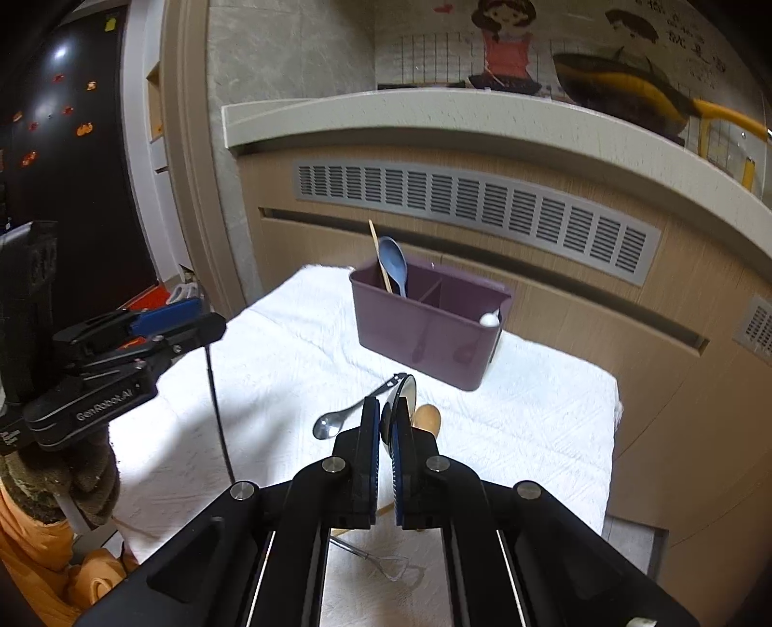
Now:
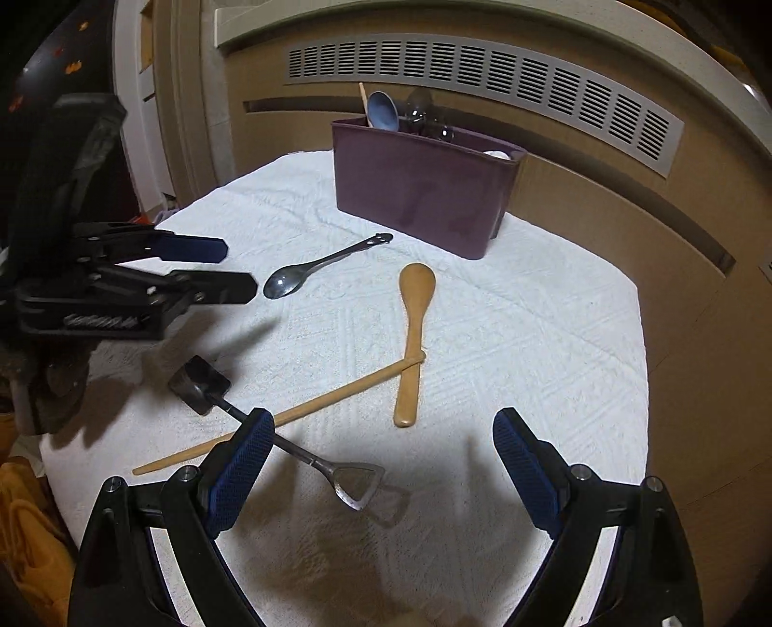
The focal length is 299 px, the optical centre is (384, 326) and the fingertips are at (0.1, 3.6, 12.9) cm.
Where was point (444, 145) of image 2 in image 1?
[444, 314]
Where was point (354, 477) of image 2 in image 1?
[390, 563]
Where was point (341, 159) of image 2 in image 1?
[361, 310]
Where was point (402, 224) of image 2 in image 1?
[414, 360]
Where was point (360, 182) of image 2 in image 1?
[378, 327]
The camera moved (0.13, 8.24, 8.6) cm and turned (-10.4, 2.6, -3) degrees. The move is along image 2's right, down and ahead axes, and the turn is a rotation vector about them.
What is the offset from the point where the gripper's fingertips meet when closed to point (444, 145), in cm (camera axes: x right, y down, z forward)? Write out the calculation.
In image 1: (444, 314)
Lens distortion: too large to triangulate
Depth by eye: about 20.0 cm
Right of the camera: about 4.7 cm
Down from the camera: about -14.3 cm
Offset = (right, down, depth) - fingertips = (4.7, -14.3, 20.0) - (0.1, 3.6, 12.9) = (4.6, -17.9, 7.1) cm
Would closing now pinch that exact spot? no
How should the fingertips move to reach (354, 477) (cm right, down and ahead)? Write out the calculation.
In image 1: (390, 563)
Lens distortion: large, but it mostly cancels out here
With the camera's turn undone = (390, 563) rotated by (10.4, -2.6, 3) degrees = (367, 485)
Parallax in x = 367 - 354 = 13 px
Pixels from centre = 367 - 384 = -17 px
Depth = (focal length * move right - pixels from centre * move ahead) / parallax = (299 * 0.13 - (-17) * 8.6) / 13 = (38.87 - (-146.2)) / 13 = 185.07 / 13 = 14.2 cm
Right of the camera: about -1.6 cm
Down from the camera: about 7.9 cm
Offset = (right, down, depth) - fingertips = (-1.6, 7.9, 14.2) - (0.1, 3.6, 12.9) = (-1.7, 4.3, 1.3) cm
Would closing now pinch that exact spot? no
